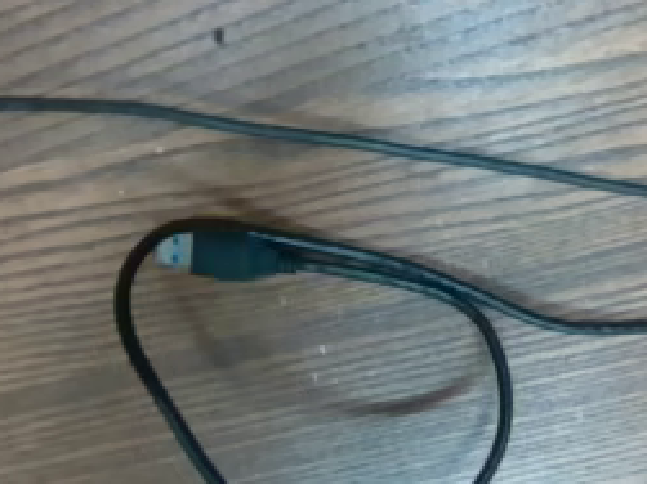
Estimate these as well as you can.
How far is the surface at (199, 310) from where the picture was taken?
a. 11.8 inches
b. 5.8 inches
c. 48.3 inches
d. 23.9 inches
a
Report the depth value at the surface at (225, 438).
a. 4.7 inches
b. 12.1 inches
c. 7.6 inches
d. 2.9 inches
b
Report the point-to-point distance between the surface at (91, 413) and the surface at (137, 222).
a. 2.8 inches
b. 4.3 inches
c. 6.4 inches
a
